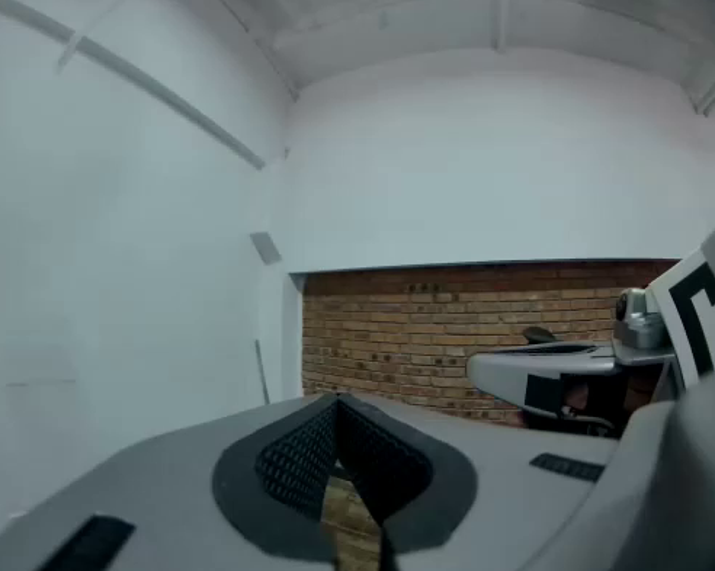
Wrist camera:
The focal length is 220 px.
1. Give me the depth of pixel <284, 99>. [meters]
I'd say 1.377 m.
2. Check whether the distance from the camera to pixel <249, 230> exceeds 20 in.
Yes
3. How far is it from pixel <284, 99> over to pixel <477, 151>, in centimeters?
Around 147.6 cm, point to point.
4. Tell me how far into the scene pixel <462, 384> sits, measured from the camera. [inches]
Depth: 43.0 in.
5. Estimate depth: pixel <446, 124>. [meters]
That's 1.133 m.
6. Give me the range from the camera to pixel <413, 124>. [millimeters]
Around 1191 mm.
